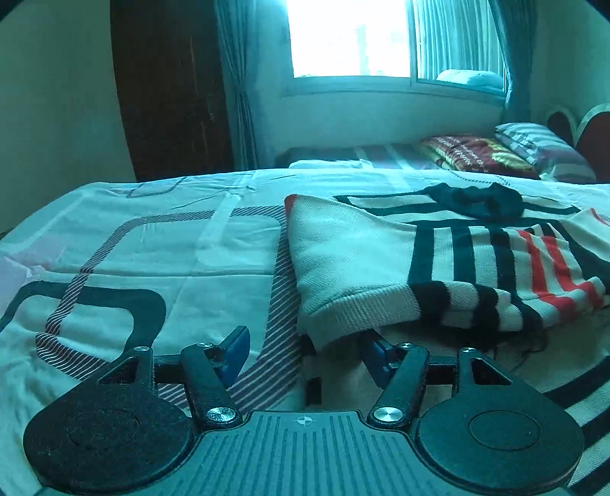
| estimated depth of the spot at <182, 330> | 19.5cm |
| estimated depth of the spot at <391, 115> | 164.8cm |
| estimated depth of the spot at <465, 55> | 222.1cm |
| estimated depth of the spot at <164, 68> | 146.9cm |
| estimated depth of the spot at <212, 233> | 29.9cm |
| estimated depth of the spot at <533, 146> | 112.3cm |
